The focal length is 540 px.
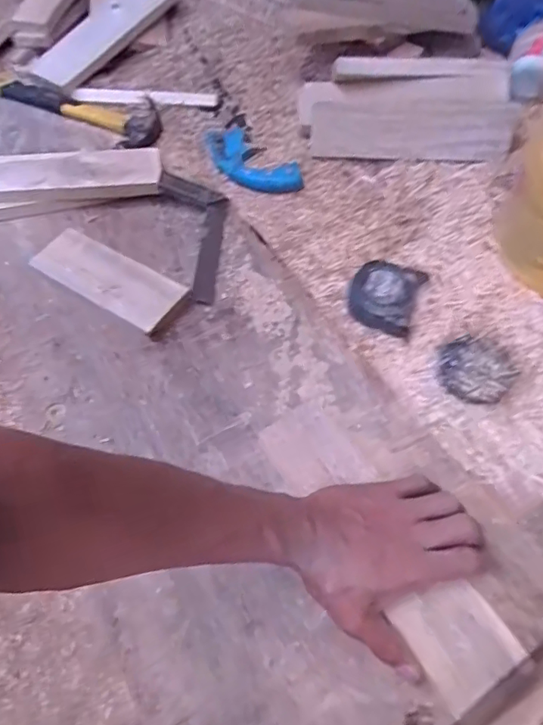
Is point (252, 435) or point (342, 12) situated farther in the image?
point (342, 12)

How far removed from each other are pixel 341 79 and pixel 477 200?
26.6 centimetres

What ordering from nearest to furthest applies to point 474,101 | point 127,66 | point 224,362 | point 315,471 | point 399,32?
1. point 315,471
2. point 224,362
3. point 474,101
4. point 399,32
5. point 127,66

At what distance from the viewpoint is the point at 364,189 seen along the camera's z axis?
74.5cm

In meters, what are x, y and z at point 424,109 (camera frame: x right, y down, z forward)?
(0.213, -0.352, 0.748)

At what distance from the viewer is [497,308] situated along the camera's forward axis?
62.5cm

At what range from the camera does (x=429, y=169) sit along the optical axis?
734 millimetres

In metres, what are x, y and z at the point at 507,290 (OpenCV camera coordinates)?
(0.278, -0.085, 0.631)

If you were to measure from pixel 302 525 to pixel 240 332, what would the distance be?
0.272 meters

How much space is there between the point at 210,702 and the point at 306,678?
8.0 centimetres

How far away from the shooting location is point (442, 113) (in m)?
0.737

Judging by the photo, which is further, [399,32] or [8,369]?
[399,32]

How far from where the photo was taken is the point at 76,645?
1.120 metres

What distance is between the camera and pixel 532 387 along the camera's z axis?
59.0 centimetres

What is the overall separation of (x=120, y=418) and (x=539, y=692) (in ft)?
1.513

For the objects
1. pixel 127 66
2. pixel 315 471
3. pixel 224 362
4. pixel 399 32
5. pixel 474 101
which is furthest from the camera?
pixel 127 66

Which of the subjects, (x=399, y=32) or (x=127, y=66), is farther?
(x=127, y=66)

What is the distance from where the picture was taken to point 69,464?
0.277m

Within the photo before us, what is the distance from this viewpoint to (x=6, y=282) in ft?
2.245

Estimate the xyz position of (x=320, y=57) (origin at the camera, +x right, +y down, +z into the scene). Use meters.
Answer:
(0.075, -0.468, 0.824)

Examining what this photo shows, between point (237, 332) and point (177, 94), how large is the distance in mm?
469

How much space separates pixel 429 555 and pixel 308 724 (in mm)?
164

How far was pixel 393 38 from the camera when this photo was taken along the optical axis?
80.8 cm
